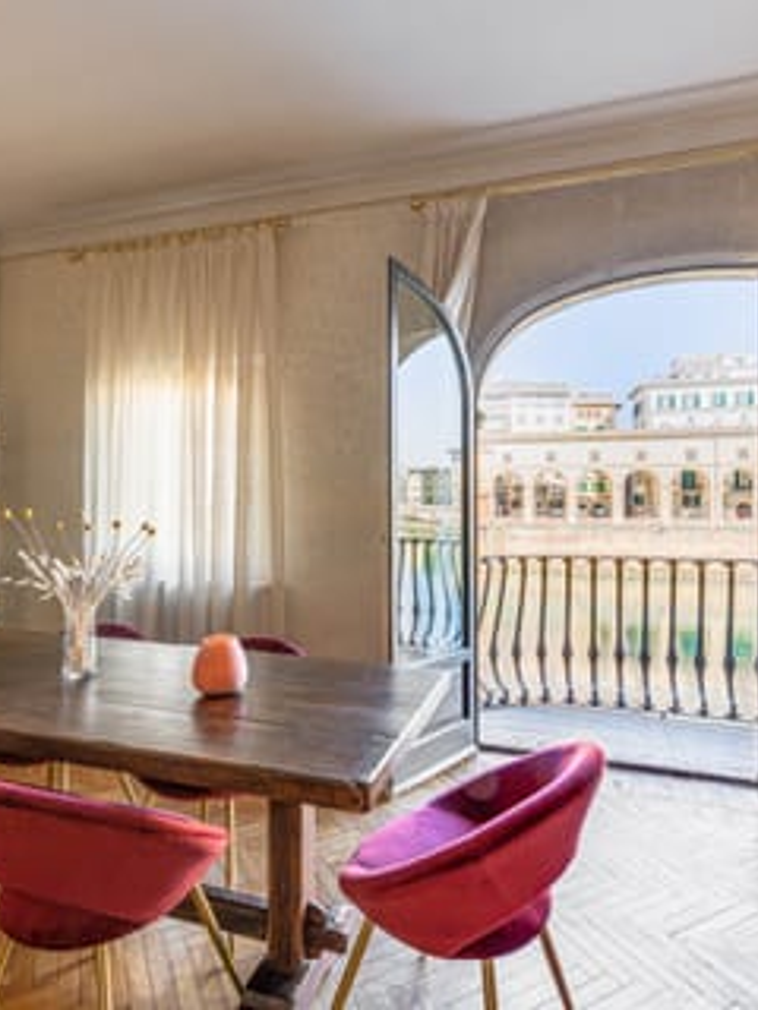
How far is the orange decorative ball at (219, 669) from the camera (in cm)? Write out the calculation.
Endpoints: (219, 633), (219, 697)
Real size ≈ 17.5 cm
Size in pixels = 697 - 633 = 64 px
Focal length ≈ 750 px
Distance from the camera = focal length · real size / size in pixels = 750 · 17.5 / 64 = 205.1 cm
